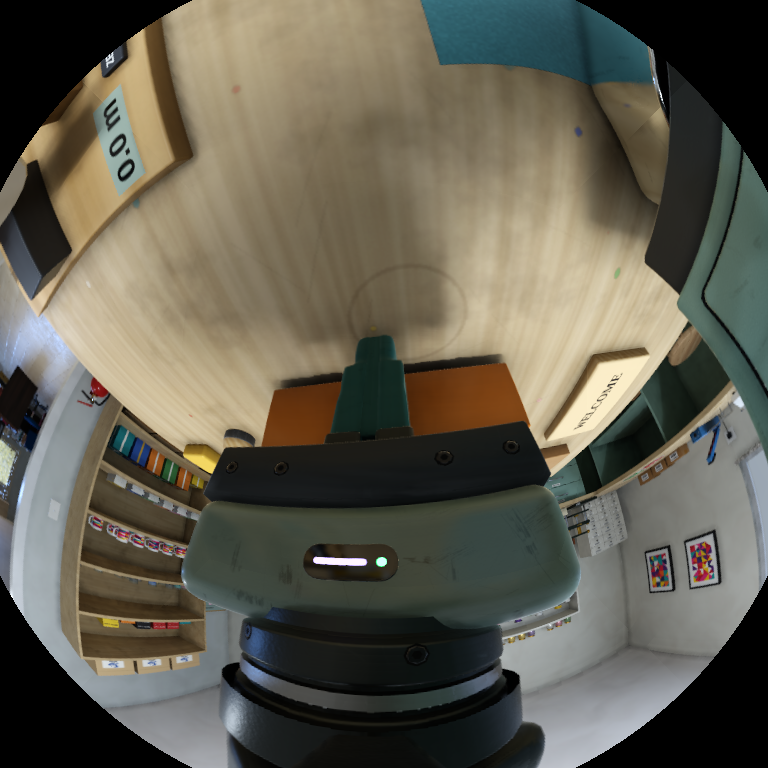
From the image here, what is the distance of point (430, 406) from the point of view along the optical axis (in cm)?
16.4

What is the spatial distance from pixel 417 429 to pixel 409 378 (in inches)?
1.60

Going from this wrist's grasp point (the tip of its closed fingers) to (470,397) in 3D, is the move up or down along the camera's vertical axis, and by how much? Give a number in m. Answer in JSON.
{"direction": "down", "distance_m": 0.025}

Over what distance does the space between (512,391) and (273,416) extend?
16.9 centimetres

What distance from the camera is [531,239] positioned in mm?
113

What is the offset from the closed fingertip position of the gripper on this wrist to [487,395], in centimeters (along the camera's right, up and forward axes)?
(7.2, -2.4, 1.0)

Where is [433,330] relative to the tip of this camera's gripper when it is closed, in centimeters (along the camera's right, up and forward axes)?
(3.6, 1.9, 1.4)

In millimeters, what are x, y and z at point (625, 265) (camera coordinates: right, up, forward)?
(173, 85, 113)

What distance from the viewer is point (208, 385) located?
0.656 feet

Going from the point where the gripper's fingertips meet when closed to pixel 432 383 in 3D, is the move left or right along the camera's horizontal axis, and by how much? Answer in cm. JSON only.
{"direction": "right", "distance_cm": 3.6}

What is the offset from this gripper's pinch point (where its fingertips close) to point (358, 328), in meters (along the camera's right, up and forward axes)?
(-0.013, 0.020, 0.010)

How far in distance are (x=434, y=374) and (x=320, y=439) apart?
3.51 inches

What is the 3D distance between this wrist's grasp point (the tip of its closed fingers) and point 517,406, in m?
0.10

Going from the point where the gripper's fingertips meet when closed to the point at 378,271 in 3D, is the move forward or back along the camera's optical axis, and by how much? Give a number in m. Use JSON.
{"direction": "back", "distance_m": 0.021}

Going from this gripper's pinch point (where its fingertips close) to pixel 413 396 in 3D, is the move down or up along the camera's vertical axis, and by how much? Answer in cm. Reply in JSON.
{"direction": "down", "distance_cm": 2.4}

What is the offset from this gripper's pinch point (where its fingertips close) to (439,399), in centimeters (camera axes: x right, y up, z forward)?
(3.9, -2.6, 1.3)

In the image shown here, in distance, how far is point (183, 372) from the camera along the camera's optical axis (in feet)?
0.60

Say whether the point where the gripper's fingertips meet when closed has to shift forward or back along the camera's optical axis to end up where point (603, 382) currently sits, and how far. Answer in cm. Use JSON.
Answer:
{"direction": "forward", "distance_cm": 4.6}

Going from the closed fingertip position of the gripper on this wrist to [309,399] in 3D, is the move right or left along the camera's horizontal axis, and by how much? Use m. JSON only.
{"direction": "left", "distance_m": 0.051}

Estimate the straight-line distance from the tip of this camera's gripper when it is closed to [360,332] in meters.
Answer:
0.03
